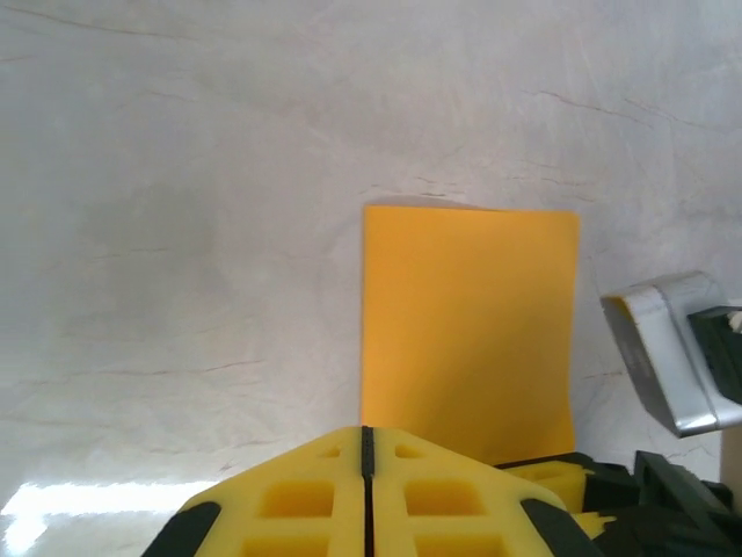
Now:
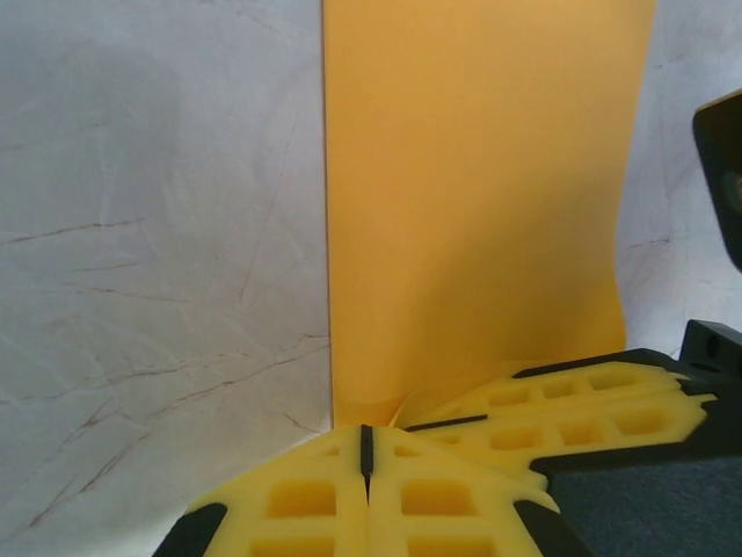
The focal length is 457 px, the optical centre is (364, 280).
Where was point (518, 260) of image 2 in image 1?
[488, 386]
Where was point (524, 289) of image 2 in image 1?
[494, 406]
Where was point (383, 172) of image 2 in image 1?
[392, 332]
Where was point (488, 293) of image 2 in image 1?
[466, 407]
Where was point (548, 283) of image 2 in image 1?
[514, 403]
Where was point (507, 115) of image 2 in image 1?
[473, 295]
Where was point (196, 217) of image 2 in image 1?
[287, 357]
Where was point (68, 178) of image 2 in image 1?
[231, 338]
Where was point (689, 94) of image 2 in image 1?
[619, 271]
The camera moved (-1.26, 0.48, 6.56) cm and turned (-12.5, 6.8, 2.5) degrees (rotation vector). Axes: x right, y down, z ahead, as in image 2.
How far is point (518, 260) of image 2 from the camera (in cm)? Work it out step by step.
In image 1: (488, 386)
Lens distortion: small
Without the rotation = (488, 386) rotated by (12.5, -6.8, -2.5) degrees = (431, 279)
Parallax in x = 431 - 518 = -87 px
Pixels from centre = 431 - 364 = 67 px
Depth = (focal length × move right - pixels from centre × move ahead) / parallax = (457 × (-1.26) - 67 × 6.56) / (-87) = (-575.82 - 439.52) / (-87) = -1015.34 / (-87) = 11.7 cm
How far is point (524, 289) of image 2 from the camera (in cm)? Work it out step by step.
In image 1: (494, 406)
Lens distortion: small
Without the rotation = (494, 406) rotated by (12.5, -6.8, -2.5) degrees = (436, 297)
Parallax in x = 436 - 524 = -88 px
Pixels from centre = 436 - 364 = 72 px
Depth = (focal length × move right - pixels from centre × move ahead) / parallax = (457 × (-1.26) - 72 × 6.56) / (-88) = (-575.82 - 472.32) / (-88) = -1048.14 / (-88) = 11.9 cm
